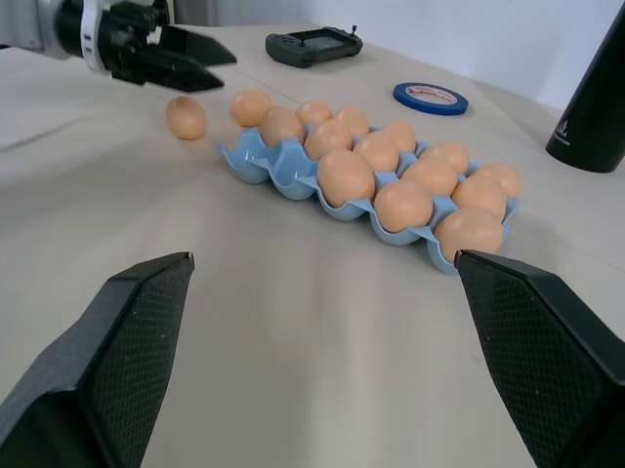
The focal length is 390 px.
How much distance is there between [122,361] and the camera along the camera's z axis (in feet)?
0.21

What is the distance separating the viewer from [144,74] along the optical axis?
322 mm

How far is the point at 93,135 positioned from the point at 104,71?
0.267 feet

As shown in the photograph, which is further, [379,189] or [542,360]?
[379,189]

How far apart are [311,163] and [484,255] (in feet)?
0.82

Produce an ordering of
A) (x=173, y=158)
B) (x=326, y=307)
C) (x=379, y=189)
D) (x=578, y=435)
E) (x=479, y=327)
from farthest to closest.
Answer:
(x=173, y=158)
(x=379, y=189)
(x=326, y=307)
(x=479, y=327)
(x=578, y=435)

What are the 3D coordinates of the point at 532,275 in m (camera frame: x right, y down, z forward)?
(0.045, 0.009, 0.076)

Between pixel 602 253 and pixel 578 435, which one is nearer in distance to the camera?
pixel 578 435

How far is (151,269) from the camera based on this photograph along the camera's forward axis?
3.25 inches

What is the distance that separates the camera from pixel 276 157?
0.34 m

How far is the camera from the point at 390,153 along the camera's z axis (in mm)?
329

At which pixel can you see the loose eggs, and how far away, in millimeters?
(187,117), 375 millimeters

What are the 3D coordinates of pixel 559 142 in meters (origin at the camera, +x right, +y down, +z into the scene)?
(0.310, -0.109, 0.472)

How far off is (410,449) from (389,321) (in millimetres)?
77

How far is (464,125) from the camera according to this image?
0.54 m

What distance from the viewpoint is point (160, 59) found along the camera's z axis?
12.30 inches

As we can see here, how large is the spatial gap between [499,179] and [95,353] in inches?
13.16

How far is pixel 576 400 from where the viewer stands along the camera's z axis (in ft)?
0.20
